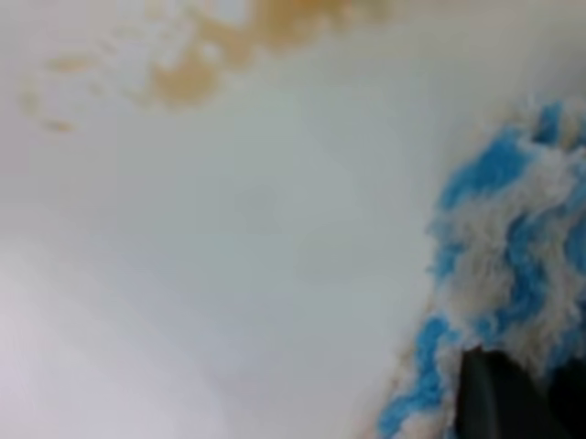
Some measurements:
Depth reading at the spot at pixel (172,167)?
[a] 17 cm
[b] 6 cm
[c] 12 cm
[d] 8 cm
c
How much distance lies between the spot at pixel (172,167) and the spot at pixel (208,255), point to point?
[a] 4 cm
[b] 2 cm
b
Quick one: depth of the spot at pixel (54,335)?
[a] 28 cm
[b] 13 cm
b
